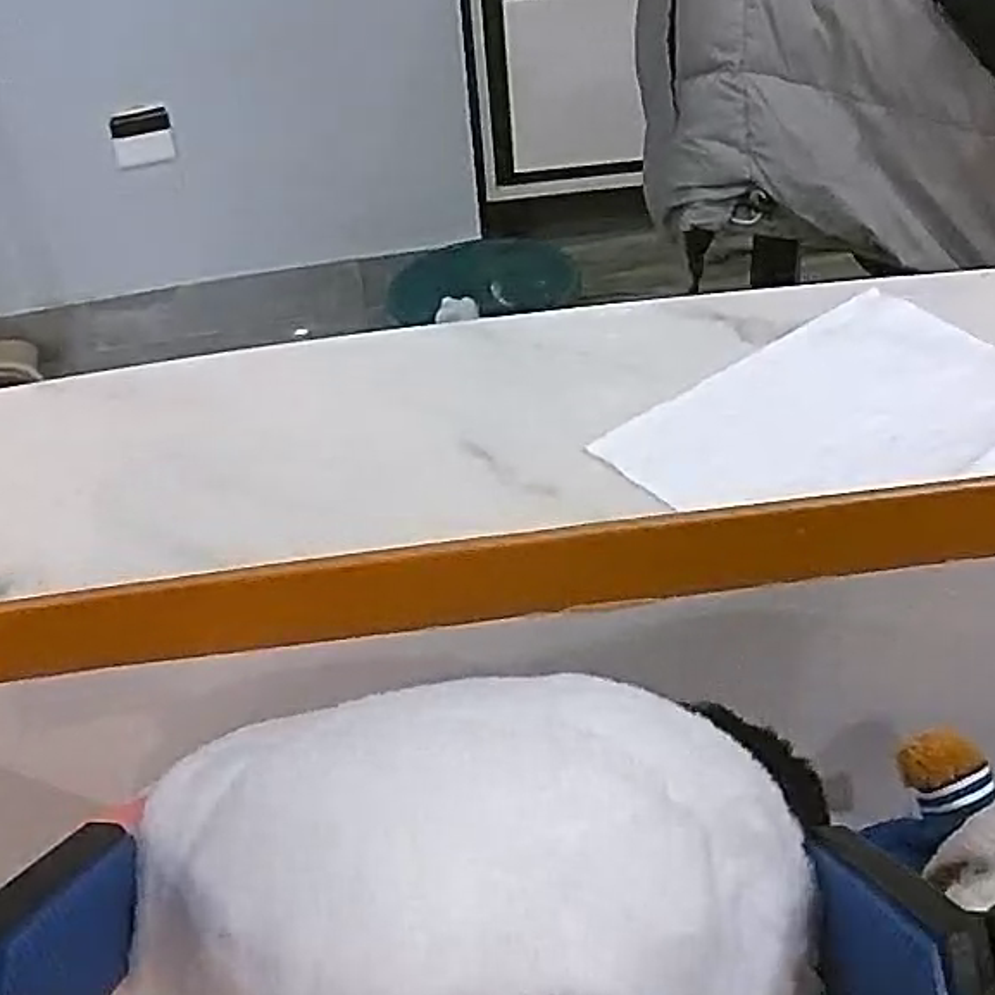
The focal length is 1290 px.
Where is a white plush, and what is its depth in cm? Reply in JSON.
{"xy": [375, 869], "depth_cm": 11.9}
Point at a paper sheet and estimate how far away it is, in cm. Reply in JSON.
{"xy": [873, 395], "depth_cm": 41.3}
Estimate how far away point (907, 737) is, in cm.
22.3
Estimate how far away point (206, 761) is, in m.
0.14
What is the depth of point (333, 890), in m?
0.12
